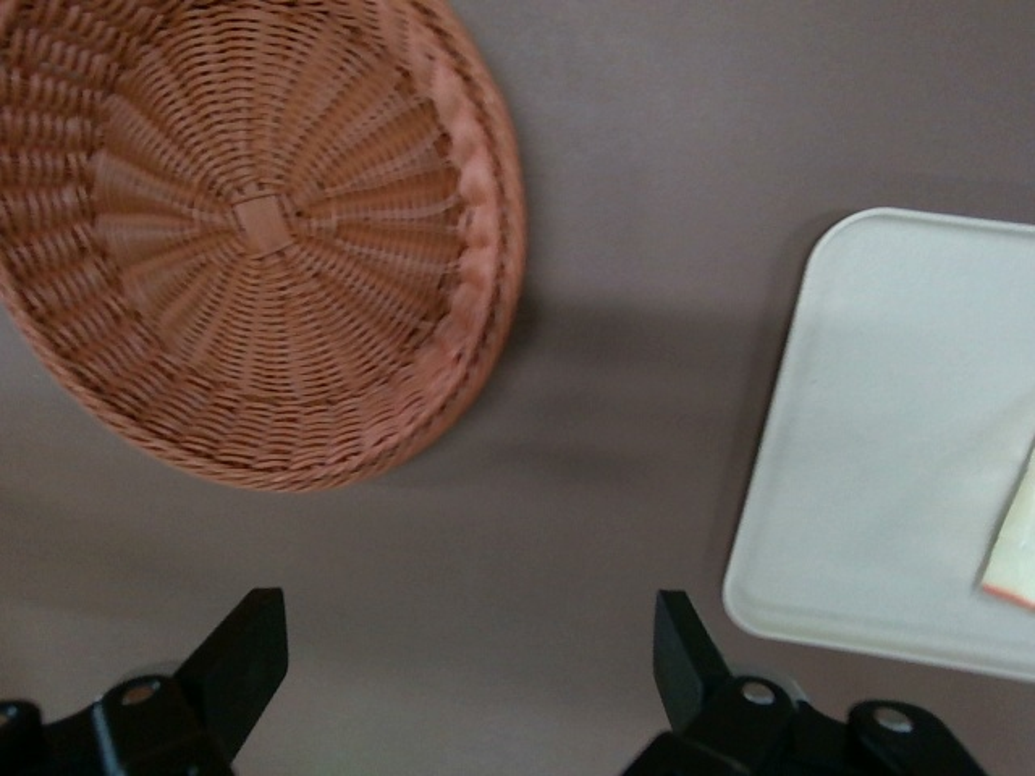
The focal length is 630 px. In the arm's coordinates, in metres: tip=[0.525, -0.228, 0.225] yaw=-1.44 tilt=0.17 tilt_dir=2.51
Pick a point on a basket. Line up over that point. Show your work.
Basket: at (264, 206)
Spot straight below the gripper: (542, 377)
Error right in the picture ≈ -0.154 m
Error up in the picture ≈ 0.100 m
Picture right, in the arm's axes = (cos(yaw), sin(yaw)) = (cos(-1.44), sin(-1.44)) = (0.130, -0.991)
Picture up, in the arm's axes = (-sin(yaw), cos(yaw)) = (0.991, 0.130)
Move = error right * picture right + error up * picture up = -0.154 * (0.130, -0.991) + 0.100 * (0.991, 0.130) = (0.079, 0.166) m
New position = tip + move = (0.525, -0.228) + (0.079, 0.166) = (0.604, -0.062) m
Distance to move = sqrt(0.079^2 + 0.166^2) = 0.184 m
Lined up before the move (within 0.02 m)? 0.184 >= 0.02, so no
